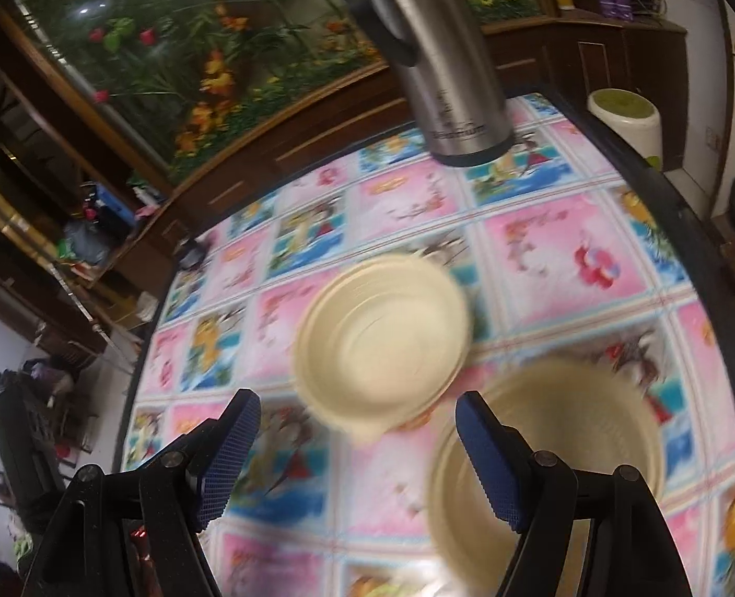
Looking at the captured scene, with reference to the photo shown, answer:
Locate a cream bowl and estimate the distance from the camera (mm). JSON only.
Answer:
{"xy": [595, 419], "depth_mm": 160}

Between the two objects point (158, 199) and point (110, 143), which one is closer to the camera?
point (110, 143)

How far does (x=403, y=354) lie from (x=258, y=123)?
1194mm

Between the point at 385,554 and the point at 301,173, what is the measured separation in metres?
0.588

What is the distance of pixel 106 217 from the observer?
129.0 centimetres

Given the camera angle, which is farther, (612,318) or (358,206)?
(358,206)

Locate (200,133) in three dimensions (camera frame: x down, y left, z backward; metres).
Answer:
(-0.712, 0.703, -1.110)

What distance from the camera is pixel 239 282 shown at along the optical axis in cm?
46.5

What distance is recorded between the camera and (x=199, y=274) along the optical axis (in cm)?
56.1

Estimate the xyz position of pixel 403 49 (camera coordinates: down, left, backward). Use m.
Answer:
(-0.239, -0.037, -0.238)

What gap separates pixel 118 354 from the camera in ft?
8.158

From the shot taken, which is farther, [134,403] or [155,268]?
[155,268]

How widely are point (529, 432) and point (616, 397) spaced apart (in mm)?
66

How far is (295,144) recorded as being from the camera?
1148 mm

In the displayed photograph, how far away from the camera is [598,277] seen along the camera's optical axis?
21.9cm

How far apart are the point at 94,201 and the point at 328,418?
6.592ft

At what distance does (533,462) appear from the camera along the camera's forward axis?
2.75 inches

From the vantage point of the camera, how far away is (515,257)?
270 millimetres
